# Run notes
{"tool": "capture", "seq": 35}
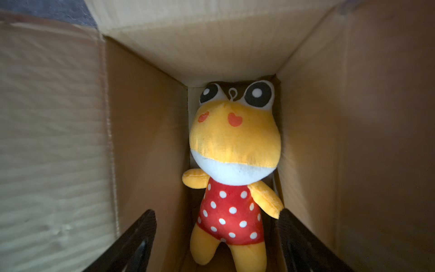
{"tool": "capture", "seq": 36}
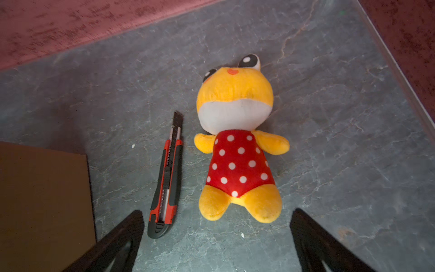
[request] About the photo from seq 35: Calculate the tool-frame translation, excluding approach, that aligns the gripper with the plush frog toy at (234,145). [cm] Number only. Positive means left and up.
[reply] (-2, 1)
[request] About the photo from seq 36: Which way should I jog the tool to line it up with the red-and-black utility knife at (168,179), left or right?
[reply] left
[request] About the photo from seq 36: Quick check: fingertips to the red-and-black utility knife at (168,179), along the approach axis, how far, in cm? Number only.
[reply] 12
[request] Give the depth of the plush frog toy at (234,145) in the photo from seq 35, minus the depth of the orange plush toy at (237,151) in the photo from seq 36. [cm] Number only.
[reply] -4
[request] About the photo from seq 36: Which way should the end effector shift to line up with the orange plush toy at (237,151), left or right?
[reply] right
